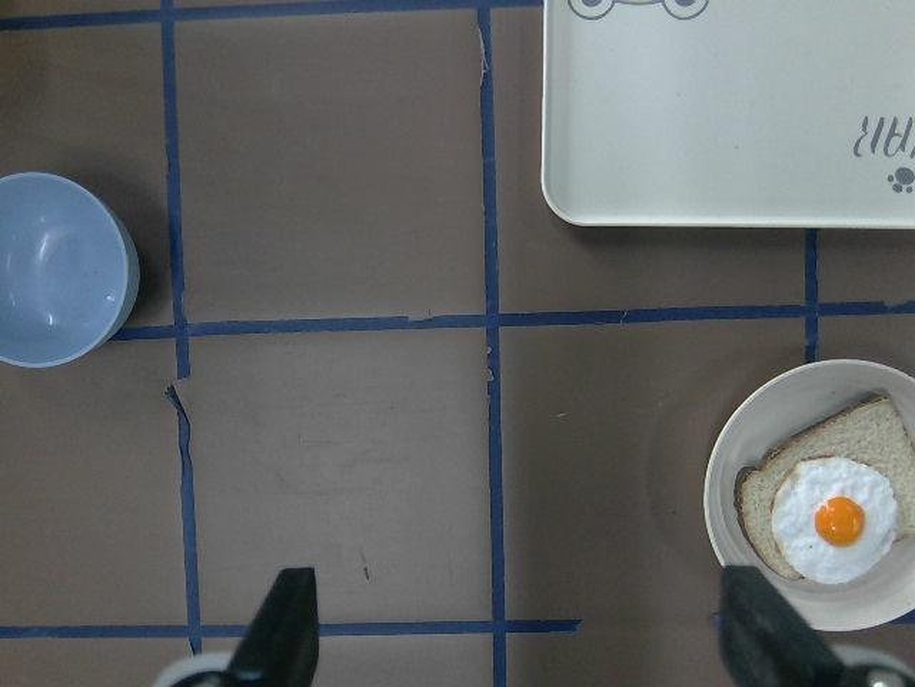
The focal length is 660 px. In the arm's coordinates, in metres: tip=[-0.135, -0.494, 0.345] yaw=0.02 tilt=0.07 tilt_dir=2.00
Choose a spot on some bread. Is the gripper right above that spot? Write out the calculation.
Bread: at (868, 435)
Where the gripper would land: (490, 402)
Error right in the image ≈ 0.275 m
Error up in the image ≈ -0.023 m
Image right, in the arm's axes = (cos(yaw), sin(yaw)) = (cos(0.02), sin(0.02)) = (1.000, 0.020)
Image up, in the arm's axes = (-sin(yaw), cos(yaw)) = (-0.020, 1.000)
Move = error right × image right + error up × image up = 0.275 × (1.000, 0.020) + (-0.023) × (-0.020, 1.000) = (0.275, -0.017) m
New position = tip + move = (-0.135, -0.494) + (0.275, -0.017) = (0.140, -0.511) m
Length of the move = √(0.275² + (-0.017)²) = 0.276 m
Lined up (within 0.02 m)? 0.276 ≥ 0.02, so no
